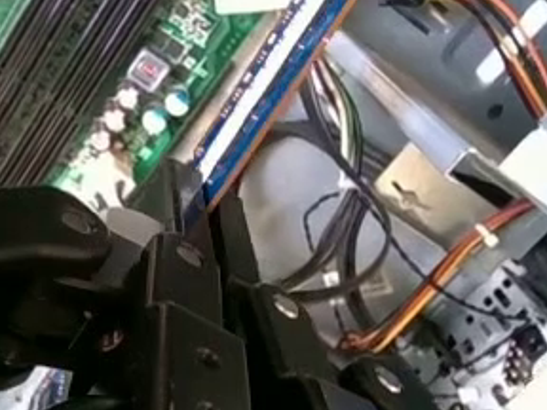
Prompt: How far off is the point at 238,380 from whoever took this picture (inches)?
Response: Roughly 3.6 inches.

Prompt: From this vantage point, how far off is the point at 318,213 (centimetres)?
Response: Roughly 30.0 centimetres.

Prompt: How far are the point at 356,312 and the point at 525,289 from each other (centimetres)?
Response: Roughly 7.0 centimetres.

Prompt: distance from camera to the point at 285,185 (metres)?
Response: Roughly 0.297 metres.

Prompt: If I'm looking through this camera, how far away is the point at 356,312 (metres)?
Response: Roughly 0.282 metres.

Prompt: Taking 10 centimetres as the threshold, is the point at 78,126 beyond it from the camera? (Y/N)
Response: Y.

